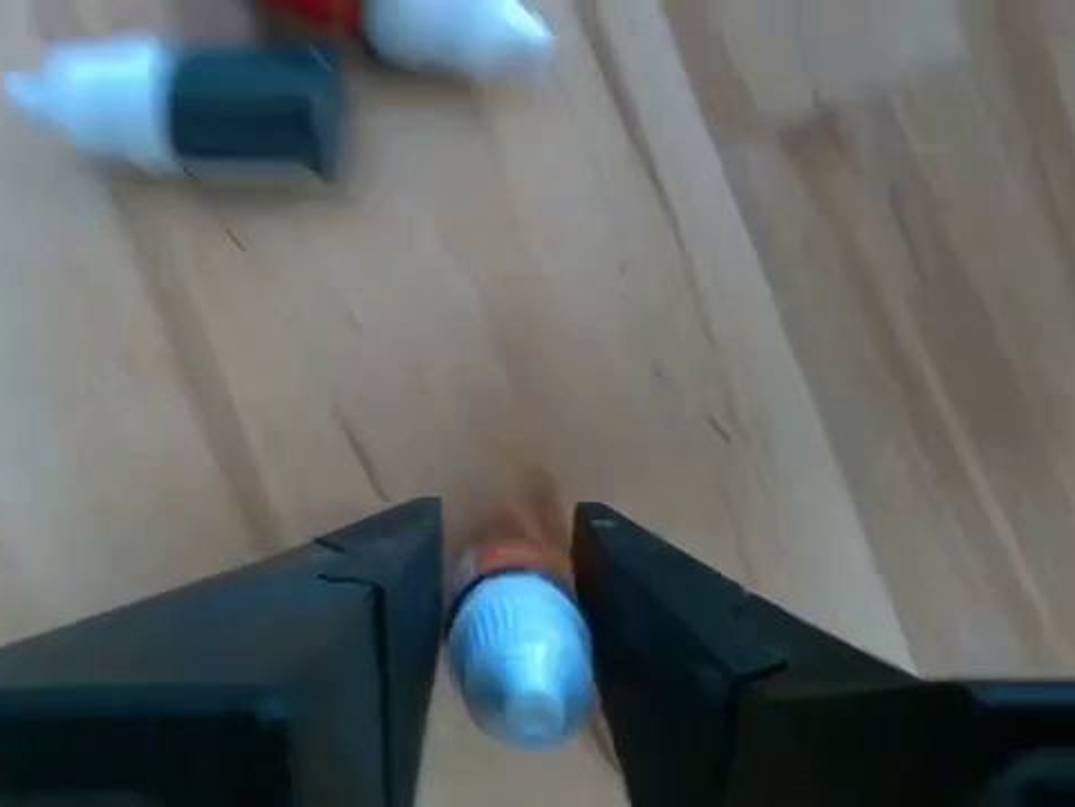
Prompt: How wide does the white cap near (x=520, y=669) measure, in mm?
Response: 16 millimeters

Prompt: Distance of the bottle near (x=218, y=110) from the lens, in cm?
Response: 9.6 centimeters

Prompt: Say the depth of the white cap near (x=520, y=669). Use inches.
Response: 3.1 inches

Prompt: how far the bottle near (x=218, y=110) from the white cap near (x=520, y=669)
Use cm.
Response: 8.0 centimeters

